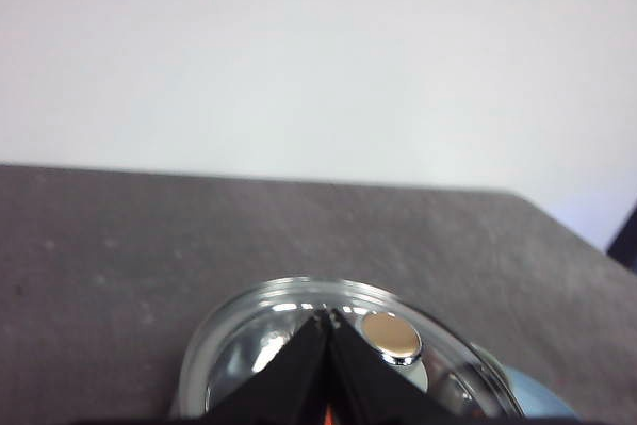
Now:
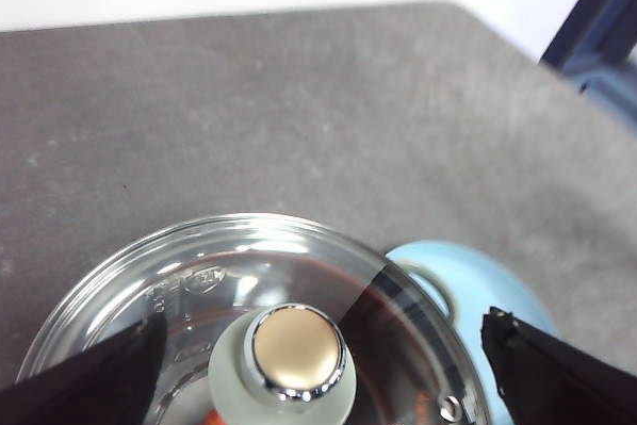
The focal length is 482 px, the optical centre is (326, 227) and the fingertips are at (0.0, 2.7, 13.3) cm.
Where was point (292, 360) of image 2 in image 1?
[387, 342]
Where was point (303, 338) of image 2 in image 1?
[393, 331]
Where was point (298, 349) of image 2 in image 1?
[391, 337]
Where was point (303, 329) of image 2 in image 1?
[393, 327]
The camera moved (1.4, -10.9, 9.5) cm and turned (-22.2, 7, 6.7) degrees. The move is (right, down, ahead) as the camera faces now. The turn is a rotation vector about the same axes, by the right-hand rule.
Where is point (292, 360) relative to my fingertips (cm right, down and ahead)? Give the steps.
Match in image 1: (387, 342)
Lens distortion: small
With the camera's turn undone = (387, 342) rotated by (22.2, -7, -6.7) degrees = (329, 148)
Disparity in y = 148 − 360 = -212 px
Pixels from centre = 148 − 227 = -79 px
Depth = (focal length × move down − pixels from centre × move ahead) ÷ disparity = (482 × (-10.9) − (-79) × 9.5) ÷ (-212) = (-5253.8 − (-750.5)) ÷ (-212) = -4503.3 ÷ (-212) = 21.2 cm
Right of the camera = (x − centre x) × depth ÷ focal length = (292 − 326) × 21.2 ÷ 482 = -1.5 cm
Down from the camera = (y − centre y) × depth ÷ focal length = (360 − 227) × 21.2 ÷ 482 = 5.8 cm
Offset = (right, down, depth) − fingertips = (-1.5, 5.8, 21.2) − (0.0, 2.7, 13.3) = (-1.5, 3.1, 7.9) cm
Would closing now pinch that exact spot? no
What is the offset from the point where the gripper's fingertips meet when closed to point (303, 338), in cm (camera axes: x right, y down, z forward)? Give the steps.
Match in image 1: (393, 331)
Lens distortion: small
With the camera's turn undone = (393, 331) rotated by (22.2, -7, -6.7) degrees = (333, 137)
Disparity in y = 137 − 338 = -201 px
Pixels from centre = 137 − 227 = -90 px
Depth = (focal length × move down − pixels from centre × move ahead) ÷ disparity = (482 × (-10.9) − (-90) × 9.5) ÷ (-201) = (-5253.8 − (-855)) ÷ (-201) = -4398.8 ÷ (-201) = 21.9 cm
Right of the camera = (x − centre x) × depth ÷ focal length = (303 − 326) × 21.9 ÷ 482 = -1.0 cm
Down from the camera = (y − centre y) × depth ÷ focal length = (338 − 227) × 21.9 ÷ 482 = 5.0 cm
Offset = (right, down, depth) − fingertips = (-1.0, 5.0, 21.9) − (0.0, 2.7, 13.3) = (-1.0, 2.3, 8.6) cm
Would closing now pinch that exact spot? no
